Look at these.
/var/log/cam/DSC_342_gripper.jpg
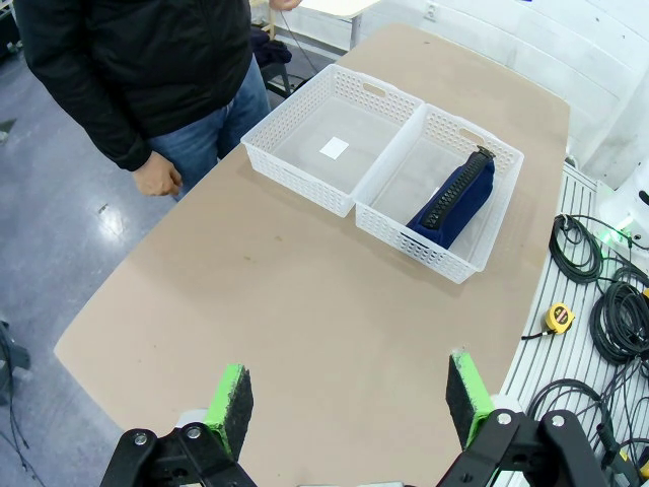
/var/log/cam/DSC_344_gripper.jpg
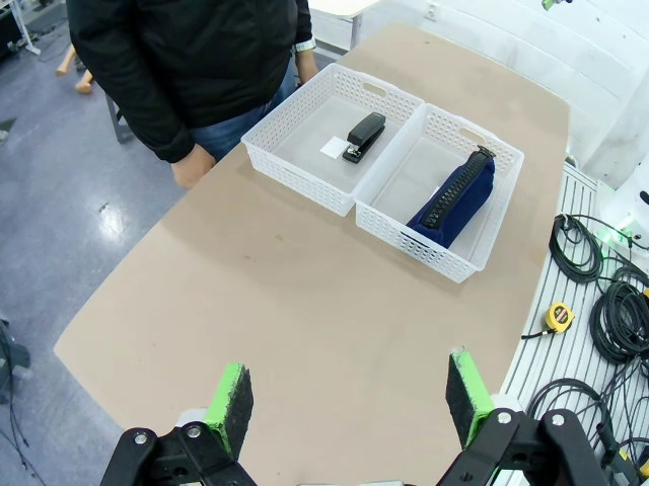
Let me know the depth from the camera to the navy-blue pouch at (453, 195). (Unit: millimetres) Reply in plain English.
516 mm from the camera.
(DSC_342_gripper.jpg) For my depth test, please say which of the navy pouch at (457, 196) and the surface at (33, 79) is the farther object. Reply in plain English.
That's the surface at (33, 79).
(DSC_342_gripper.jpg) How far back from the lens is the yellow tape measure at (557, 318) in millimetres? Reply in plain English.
Depth: 641 mm.
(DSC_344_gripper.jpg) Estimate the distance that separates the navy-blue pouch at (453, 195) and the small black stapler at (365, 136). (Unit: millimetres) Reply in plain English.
About 200 mm apart.
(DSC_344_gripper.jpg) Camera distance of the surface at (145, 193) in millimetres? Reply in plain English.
Looks like 1689 mm.
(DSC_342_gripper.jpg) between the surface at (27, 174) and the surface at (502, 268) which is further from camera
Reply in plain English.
I think the surface at (27, 174).
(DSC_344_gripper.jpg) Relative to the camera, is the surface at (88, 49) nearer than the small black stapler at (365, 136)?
yes
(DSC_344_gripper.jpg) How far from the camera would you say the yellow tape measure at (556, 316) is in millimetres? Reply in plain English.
640 mm from the camera.
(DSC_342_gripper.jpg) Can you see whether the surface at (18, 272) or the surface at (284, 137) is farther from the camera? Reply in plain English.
I think the surface at (18, 272).
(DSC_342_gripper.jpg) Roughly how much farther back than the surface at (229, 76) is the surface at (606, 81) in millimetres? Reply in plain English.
The surface at (606, 81) sits 598 mm further back.
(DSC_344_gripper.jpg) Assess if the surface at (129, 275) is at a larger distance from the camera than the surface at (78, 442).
no
